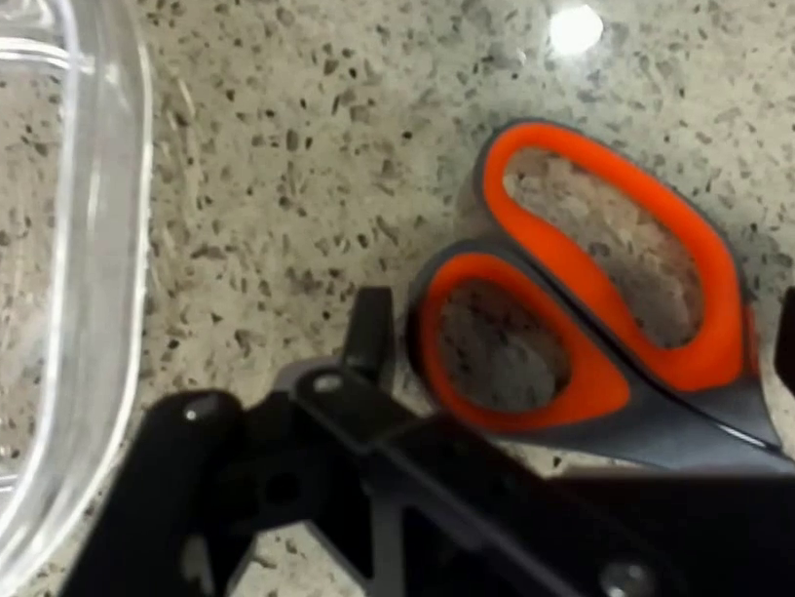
### Would you say the scissors is wider than 4.9 cm?
A) Yes
B) No
A

